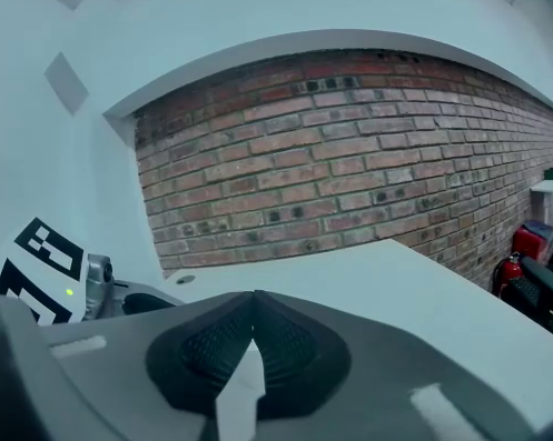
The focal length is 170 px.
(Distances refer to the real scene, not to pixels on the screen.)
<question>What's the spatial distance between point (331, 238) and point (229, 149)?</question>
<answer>17.8 inches.</answer>
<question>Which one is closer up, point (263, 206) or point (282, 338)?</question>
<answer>Point (282, 338).</answer>
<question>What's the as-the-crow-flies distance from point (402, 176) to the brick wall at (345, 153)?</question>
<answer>8.8 inches.</answer>
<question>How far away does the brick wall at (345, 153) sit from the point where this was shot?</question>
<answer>20.2 inches.</answer>
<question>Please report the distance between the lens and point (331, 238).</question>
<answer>21.8 inches.</answer>
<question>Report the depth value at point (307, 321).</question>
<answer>2.8 inches.</answer>
